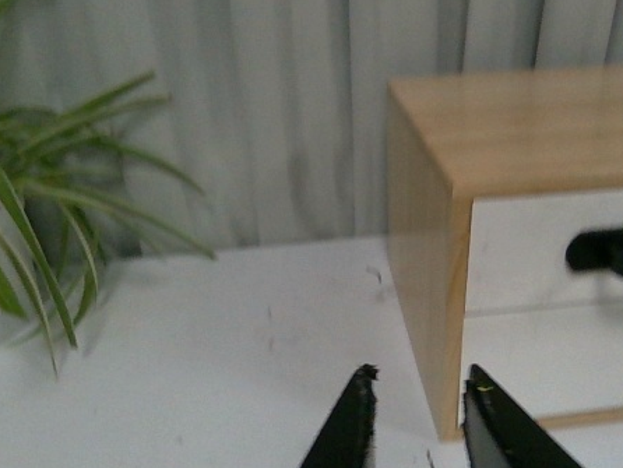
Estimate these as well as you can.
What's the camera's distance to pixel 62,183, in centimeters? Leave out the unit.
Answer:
59.0
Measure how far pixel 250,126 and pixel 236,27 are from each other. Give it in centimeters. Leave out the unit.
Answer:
10.3
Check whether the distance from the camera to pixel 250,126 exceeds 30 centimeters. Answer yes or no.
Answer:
Yes.
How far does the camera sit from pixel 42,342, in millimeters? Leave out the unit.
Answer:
558
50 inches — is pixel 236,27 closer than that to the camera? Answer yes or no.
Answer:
Yes.
